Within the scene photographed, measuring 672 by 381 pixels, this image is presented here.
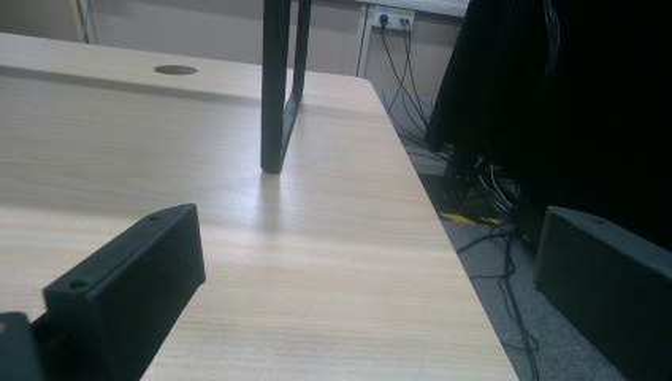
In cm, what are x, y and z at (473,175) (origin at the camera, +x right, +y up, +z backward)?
(51.0, 6.1, -126.2)

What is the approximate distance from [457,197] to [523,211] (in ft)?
0.750

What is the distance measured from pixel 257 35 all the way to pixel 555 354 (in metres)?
1.440

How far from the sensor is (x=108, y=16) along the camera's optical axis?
1.385 m

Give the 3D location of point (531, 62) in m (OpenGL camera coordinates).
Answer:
(0.643, 0.420, -1.113)

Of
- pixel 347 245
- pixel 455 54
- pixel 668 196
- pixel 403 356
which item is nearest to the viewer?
pixel 403 356

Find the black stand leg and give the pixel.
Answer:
[274, 88]

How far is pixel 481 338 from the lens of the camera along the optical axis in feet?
0.415

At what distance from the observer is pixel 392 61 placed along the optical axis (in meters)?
1.434

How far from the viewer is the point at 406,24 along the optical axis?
1347 millimetres

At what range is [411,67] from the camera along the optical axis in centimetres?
145.6

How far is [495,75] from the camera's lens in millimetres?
1093

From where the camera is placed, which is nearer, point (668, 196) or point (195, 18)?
point (668, 196)

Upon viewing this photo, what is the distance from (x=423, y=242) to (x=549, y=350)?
91.4 centimetres

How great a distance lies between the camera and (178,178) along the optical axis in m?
0.194

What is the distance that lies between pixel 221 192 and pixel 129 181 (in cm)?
5.0

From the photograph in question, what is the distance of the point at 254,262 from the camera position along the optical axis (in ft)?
0.484

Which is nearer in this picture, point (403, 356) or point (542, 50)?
point (403, 356)
